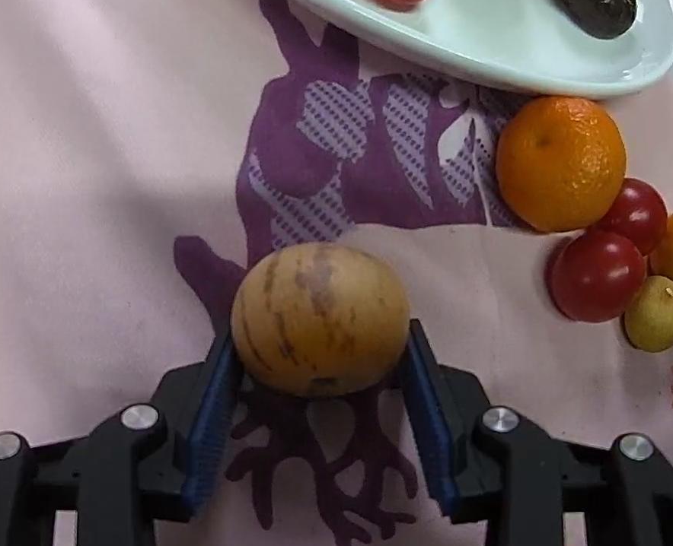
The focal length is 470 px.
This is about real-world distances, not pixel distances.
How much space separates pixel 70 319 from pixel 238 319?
2.14 inches

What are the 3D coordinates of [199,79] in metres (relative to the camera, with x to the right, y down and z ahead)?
(-0.045, -0.062, 0.138)

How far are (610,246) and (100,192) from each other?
0.158 meters

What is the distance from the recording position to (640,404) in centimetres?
14.8

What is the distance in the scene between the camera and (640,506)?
5.6cm

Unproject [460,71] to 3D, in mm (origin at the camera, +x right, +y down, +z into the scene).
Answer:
(38, -59, 128)

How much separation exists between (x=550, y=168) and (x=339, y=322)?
0.265 ft

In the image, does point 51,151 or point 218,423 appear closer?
point 218,423

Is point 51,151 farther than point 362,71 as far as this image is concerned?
No

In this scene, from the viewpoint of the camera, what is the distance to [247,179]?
5.31 inches

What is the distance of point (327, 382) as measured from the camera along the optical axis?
0.102 meters

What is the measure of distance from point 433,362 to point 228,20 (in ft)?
0.432

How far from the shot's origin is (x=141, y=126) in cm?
13.1

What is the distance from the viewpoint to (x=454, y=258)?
14.4cm

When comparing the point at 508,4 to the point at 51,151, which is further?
the point at 508,4

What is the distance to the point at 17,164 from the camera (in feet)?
0.394

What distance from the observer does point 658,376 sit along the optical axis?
15.3 centimetres
